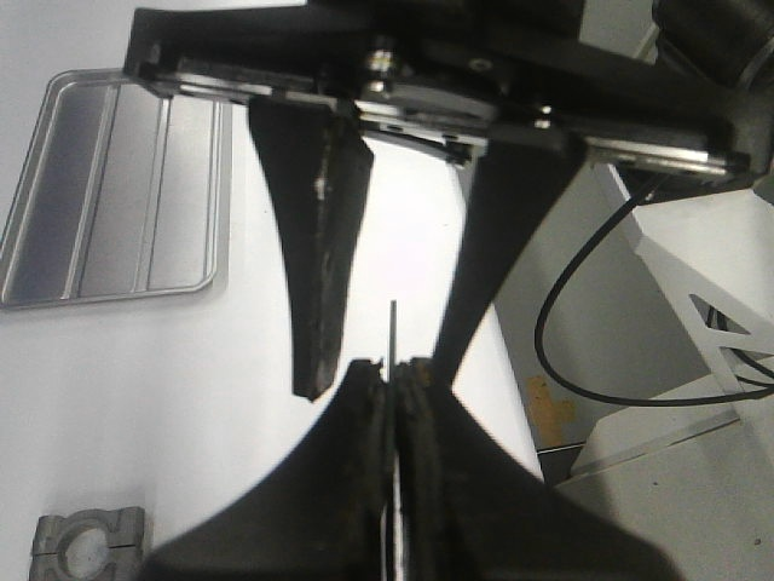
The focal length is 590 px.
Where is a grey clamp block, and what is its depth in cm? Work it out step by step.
Position in the image: (92, 545)
Edges: (33, 544), (142, 544)
Size in pixels = 142 - 33 = 109 px
Physical size: about 5.4 cm
Distance = focal length * physical size / size in pixels = 590 * 5.4 / 109 = 29.2 cm
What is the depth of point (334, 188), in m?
0.142
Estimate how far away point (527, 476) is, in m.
0.077
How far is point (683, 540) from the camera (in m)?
0.621
